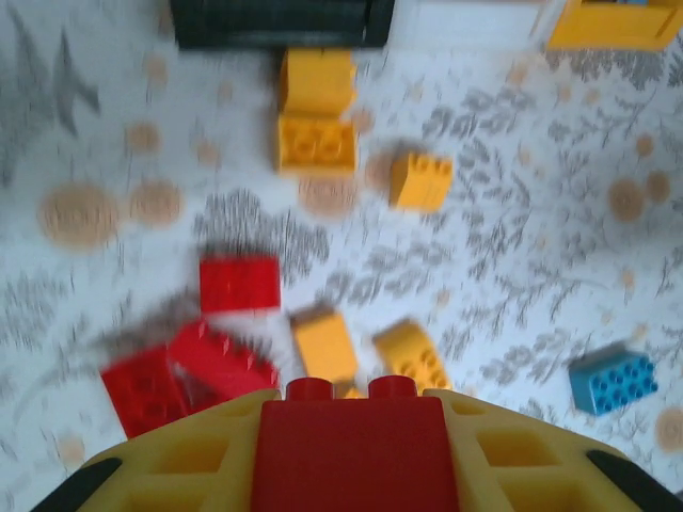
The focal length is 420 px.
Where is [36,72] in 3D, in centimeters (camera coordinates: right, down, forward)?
(-17.2, -10.3, 23.0)

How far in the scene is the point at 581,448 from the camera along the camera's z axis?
6.4 centimetres

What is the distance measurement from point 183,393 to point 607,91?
0.401 meters

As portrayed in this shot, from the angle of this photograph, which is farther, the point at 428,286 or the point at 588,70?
the point at 588,70

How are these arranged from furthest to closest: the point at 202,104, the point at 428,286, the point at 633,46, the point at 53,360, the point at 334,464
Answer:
the point at 633,46 → the point at 428,286 → the point at 202,104 → the point at 53,360 → the point at 334,464

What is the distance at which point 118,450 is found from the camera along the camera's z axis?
0.217 ft

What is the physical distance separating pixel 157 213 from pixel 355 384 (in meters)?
0.165

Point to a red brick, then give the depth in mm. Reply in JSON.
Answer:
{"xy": [351, 448], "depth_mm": 67}

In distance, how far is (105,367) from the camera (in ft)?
0.767

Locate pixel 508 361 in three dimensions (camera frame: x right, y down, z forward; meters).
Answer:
(0.123, 0.078, 0.311)

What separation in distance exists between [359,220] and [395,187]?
0.107 ft

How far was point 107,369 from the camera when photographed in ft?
0.704

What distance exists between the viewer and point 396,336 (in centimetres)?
27.6

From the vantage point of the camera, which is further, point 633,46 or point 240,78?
point 633,46

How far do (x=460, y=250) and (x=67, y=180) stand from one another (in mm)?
254

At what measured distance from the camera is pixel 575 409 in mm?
327

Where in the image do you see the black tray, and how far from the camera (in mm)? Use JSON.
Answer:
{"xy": [280, 25], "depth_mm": 226}

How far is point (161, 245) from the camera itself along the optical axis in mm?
245

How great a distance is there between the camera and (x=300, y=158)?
0.823 ft
